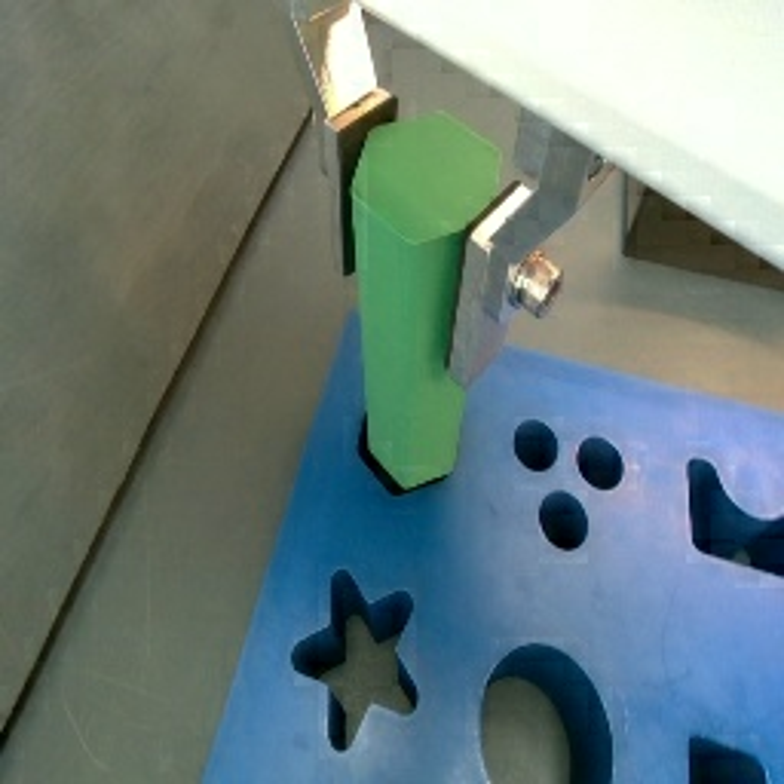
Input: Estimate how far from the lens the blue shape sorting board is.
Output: 187 millimeters.
